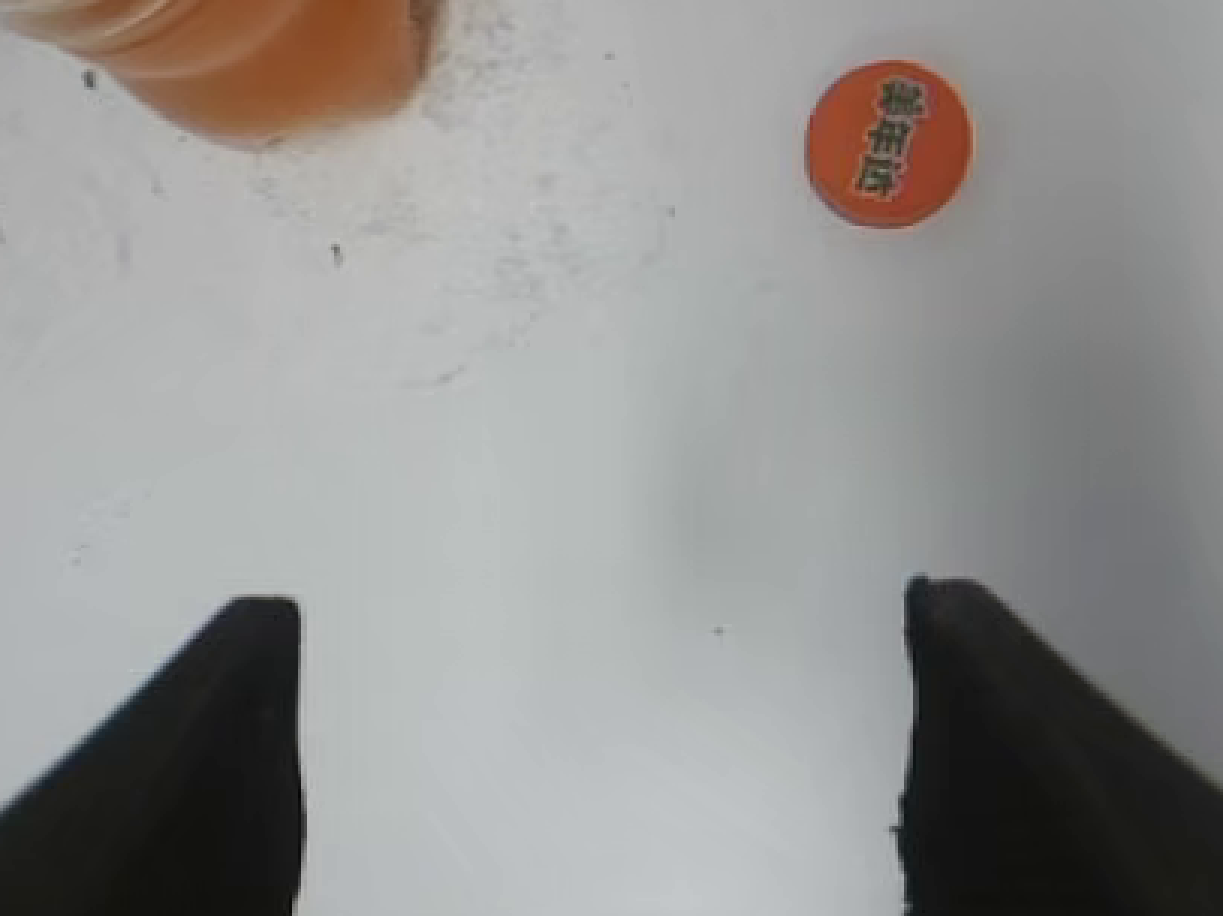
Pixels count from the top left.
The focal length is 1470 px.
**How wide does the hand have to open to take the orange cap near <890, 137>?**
2.9 cm

